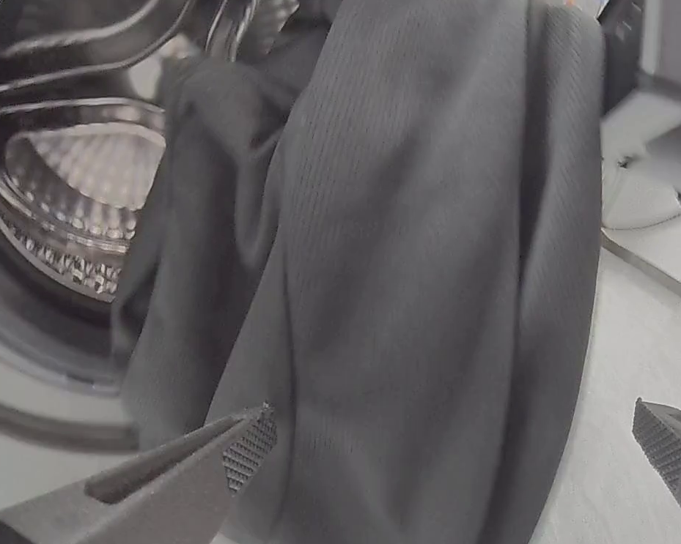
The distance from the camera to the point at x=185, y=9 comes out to 0.373 meters.
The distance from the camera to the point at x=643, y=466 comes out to 0.675 meters.
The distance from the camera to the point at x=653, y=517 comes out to 0.551 meters.
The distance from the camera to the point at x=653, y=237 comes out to 1.742 meters.
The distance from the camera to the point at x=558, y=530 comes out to 0.537 meters.
